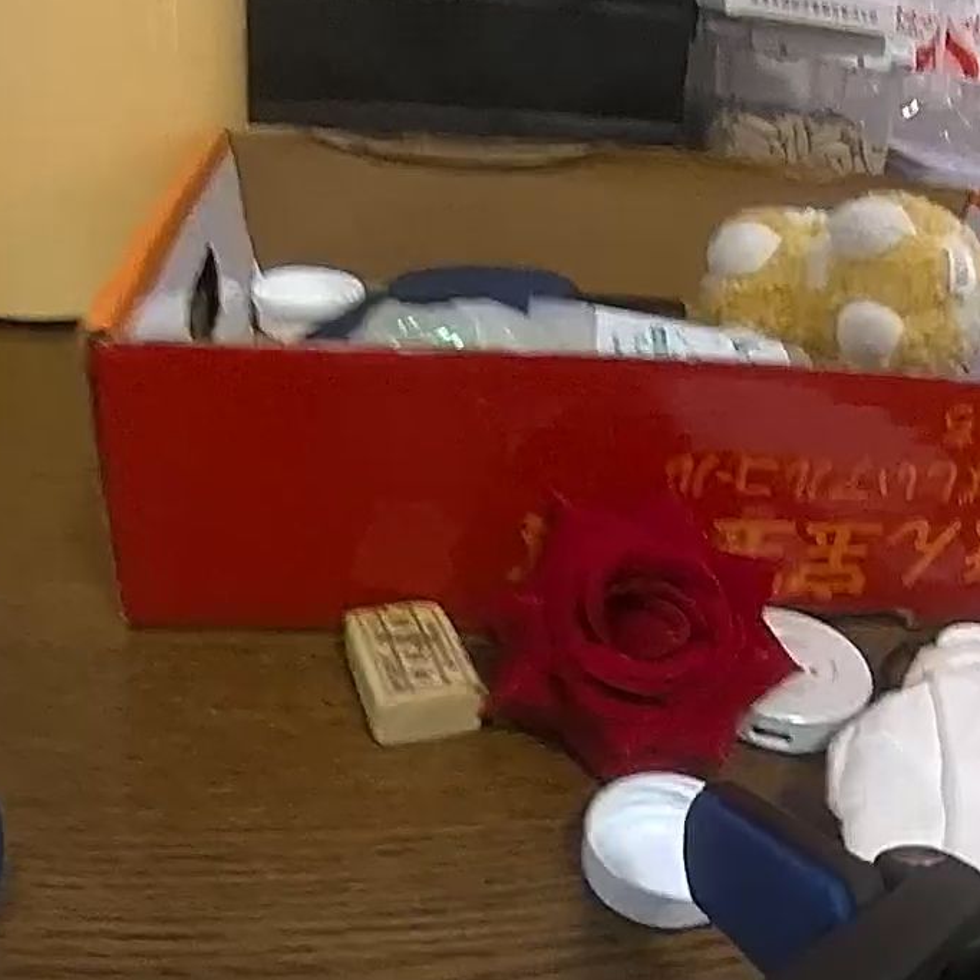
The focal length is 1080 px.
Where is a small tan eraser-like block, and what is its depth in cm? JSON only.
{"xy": [413, 676], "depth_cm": 21.2}
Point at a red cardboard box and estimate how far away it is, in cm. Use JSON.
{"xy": [425, 504], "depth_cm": 22.0}
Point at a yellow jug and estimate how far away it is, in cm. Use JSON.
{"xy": [81, 45], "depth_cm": 35.9}
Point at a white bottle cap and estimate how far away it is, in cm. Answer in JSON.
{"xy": [640, 844], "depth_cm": 17.5}
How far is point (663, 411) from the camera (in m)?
0.21
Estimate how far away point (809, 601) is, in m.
0.23
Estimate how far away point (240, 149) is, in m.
0.40
